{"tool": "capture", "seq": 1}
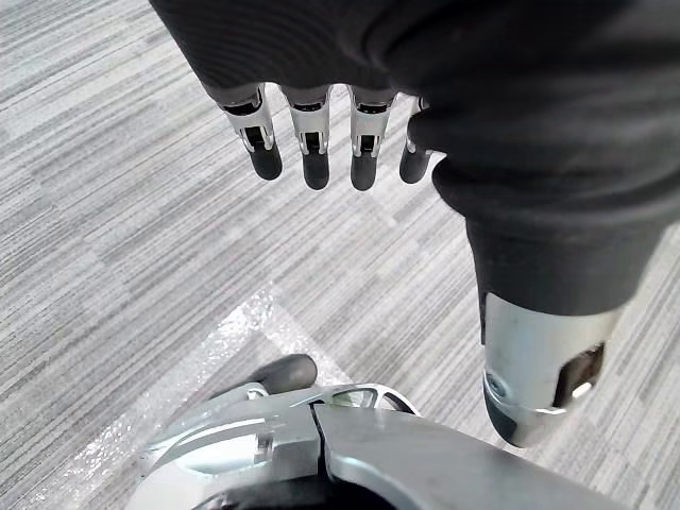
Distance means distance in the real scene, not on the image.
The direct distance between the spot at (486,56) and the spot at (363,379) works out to 0.557 meters.
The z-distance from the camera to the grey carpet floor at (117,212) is 0.540 meters.
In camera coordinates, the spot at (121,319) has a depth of 0.509 meters.
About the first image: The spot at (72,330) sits 0.494 meters from the camera.
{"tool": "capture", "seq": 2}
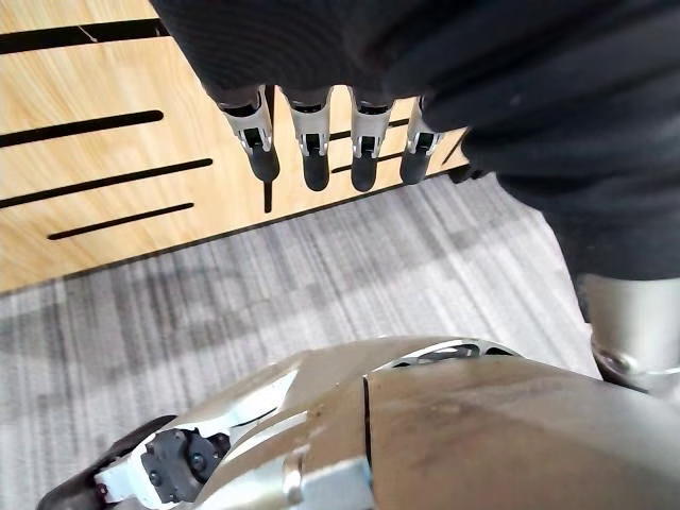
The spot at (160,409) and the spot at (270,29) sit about 0.639 meters from each other.
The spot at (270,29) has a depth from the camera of 0.062 meters.
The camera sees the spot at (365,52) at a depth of 0.061 meters.
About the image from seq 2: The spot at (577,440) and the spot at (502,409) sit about 0.024 meters from each other.
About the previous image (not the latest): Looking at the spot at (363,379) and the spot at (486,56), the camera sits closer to the spot at (486,56).
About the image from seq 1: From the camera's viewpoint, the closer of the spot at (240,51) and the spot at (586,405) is the spot at (240,51).
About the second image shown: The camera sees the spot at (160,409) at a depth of 0.544 meters.
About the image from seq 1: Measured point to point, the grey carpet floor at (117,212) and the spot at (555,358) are 0.647 meters apart.
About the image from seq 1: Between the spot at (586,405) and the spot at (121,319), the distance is 0.844 meters.
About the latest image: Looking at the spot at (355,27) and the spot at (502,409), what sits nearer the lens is the spot at (355,27).
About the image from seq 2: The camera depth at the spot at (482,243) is 0.903 meters.
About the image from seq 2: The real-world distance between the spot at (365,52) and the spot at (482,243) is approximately 0.921 meters.
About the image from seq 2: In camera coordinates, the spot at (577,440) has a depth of 0.096 meters.
